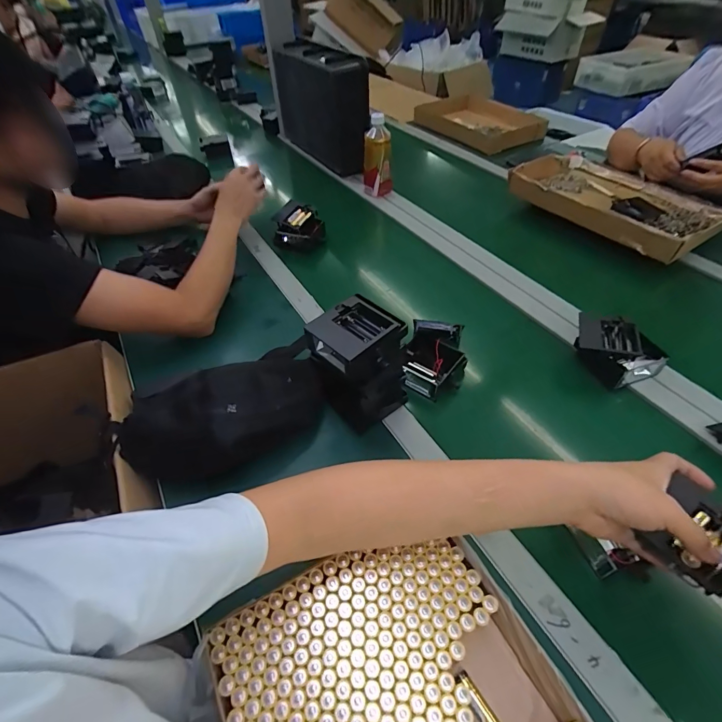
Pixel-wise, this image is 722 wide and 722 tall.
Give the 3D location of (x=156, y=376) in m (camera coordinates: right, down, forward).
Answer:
(-0.352, 0.026, 0.676)

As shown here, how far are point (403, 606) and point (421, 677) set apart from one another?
0.052 m

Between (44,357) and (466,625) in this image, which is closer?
(466,625)

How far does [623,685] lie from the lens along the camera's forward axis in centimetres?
35.5

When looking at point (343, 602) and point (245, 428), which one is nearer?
point (343, 602)

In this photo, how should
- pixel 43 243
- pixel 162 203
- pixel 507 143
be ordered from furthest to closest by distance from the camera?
pixel 507 143 > pixel 162 203 > pixel 43 243

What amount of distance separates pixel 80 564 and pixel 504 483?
0.314m

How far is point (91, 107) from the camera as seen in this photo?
1.377m

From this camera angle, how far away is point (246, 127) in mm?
1950

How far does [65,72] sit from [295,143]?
0.795m

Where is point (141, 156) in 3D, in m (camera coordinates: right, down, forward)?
(-0.676, -0.631, 1.213)

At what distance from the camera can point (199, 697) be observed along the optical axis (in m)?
0.337

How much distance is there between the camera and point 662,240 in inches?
29.30

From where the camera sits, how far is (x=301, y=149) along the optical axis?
1.358 meters

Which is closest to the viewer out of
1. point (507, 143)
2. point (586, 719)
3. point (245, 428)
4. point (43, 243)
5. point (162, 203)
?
point (586, 719)

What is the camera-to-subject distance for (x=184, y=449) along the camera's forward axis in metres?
0.499

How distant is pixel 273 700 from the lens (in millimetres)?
326

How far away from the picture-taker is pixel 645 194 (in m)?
0.963

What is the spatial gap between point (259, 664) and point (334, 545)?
0.413 feet

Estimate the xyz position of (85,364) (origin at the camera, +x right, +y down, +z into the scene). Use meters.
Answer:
(-0.442, 0.006, 0.631)

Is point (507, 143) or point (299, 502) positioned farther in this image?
point (507, 143)

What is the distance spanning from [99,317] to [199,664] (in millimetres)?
544

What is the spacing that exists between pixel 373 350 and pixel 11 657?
35.4cm
